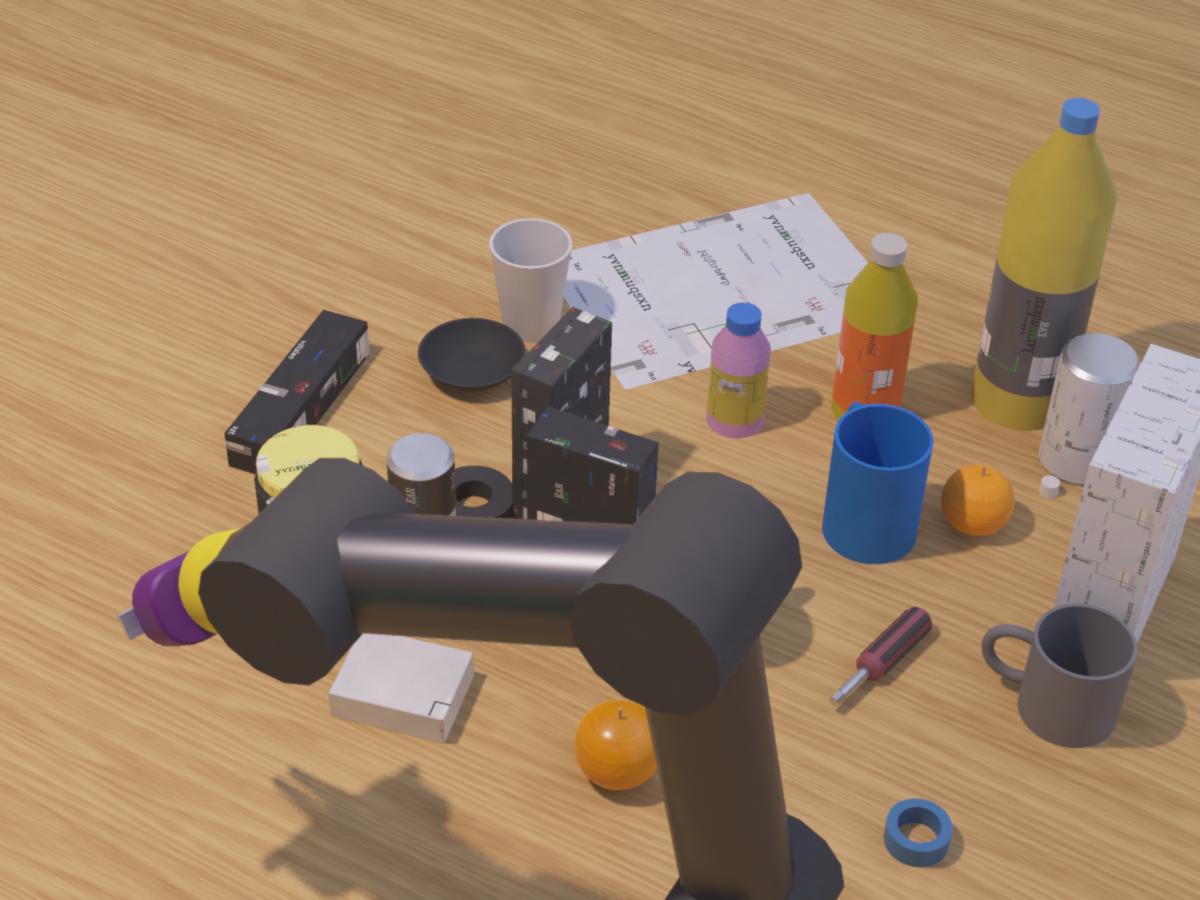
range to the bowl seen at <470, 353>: 1.90 m.
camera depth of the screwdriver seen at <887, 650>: 1.61 m.
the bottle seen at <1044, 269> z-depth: 1.72 m.
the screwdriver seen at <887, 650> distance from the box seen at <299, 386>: 0.56 m.
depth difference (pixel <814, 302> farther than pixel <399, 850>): 0.48 m.
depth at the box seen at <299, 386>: 1.80 m.
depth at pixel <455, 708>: 1.57 m.
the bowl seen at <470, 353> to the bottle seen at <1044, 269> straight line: 0.52 m.
